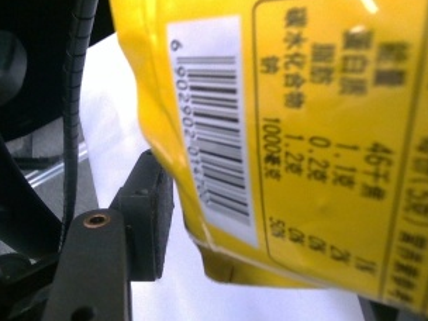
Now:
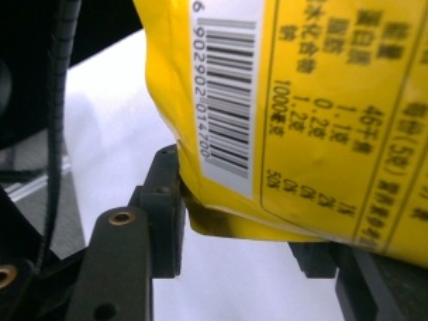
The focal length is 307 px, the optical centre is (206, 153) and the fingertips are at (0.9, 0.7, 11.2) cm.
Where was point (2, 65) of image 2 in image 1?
[16, 42]
